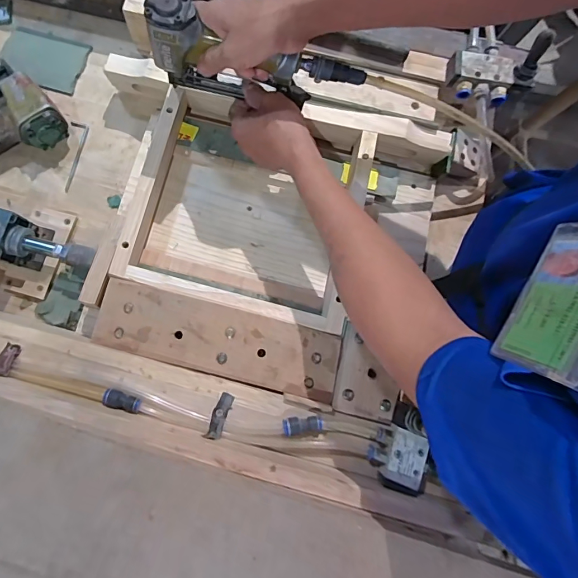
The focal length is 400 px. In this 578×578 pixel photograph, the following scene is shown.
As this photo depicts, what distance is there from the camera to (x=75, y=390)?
42.4cm

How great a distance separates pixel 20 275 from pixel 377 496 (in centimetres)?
49.9

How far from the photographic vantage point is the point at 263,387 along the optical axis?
474 mm

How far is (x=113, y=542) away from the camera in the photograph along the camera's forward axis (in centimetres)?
36.2

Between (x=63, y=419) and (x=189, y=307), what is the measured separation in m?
0.169

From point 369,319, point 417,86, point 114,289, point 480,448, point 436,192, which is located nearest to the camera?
point 480,448

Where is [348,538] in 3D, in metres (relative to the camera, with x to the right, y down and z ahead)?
(0.045, 0.205, 0.382)

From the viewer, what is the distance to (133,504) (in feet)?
1.200

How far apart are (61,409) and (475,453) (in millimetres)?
354

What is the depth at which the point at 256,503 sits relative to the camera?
0.382 m

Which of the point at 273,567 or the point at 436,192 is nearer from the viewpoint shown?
the point at 273,567

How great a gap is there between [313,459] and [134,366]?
0.218 m

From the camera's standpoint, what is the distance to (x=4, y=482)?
353mm

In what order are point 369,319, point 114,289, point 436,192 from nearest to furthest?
1. point 369,319
2. point 114,289
3. point 436,192

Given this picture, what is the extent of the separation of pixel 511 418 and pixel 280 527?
0.729 ft

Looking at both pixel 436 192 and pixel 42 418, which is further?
pixel 436 192

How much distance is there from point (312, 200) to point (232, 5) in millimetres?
214

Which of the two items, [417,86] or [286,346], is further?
[417,86]

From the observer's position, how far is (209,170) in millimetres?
547

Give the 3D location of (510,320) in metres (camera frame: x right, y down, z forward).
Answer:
(0.147, 0.017, 0.298)

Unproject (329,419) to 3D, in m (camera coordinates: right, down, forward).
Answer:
(0.039, 0.134, 0.463)

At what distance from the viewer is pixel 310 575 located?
38.0cm

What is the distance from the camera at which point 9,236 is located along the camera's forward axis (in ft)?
1.485
